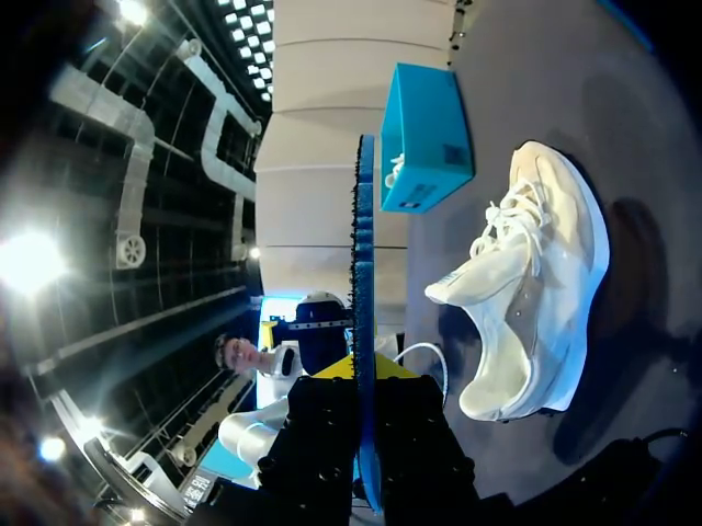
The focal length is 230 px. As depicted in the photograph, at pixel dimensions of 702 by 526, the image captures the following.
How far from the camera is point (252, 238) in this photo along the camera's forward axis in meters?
6.027

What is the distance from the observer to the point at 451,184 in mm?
441

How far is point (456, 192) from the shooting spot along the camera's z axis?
470mm

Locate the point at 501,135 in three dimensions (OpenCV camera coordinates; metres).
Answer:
(0.212, -0.211, 0.272)

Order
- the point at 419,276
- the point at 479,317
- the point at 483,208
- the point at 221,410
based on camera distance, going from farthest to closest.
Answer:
the point at 221,410 > the point at 419,276 > the point at 483,208 > the point at 479,317

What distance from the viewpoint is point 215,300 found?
5.146m

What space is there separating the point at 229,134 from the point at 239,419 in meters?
6.670

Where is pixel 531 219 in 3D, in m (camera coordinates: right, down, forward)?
(0.138, -0.042, 0.154)

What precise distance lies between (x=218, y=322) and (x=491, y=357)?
666.2 centimetres

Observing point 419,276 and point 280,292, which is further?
point 280,292

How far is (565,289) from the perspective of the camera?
0.134 metres

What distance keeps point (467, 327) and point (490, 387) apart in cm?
24.1

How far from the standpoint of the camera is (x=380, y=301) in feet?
6.987

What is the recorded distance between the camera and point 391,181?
0.659m

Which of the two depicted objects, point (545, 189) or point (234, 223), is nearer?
point (545, 189)

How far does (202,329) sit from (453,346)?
6191 mm

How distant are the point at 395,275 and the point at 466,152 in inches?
67.51

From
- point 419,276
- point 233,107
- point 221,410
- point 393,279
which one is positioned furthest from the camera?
point 221,410

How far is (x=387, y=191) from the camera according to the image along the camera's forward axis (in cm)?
72.3

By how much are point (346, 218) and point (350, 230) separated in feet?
0.362

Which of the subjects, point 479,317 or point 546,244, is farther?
point 479,317

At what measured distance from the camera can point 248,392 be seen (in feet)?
18.643

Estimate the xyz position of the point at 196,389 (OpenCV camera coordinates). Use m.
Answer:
(-4.393, 3.109, 4.175)
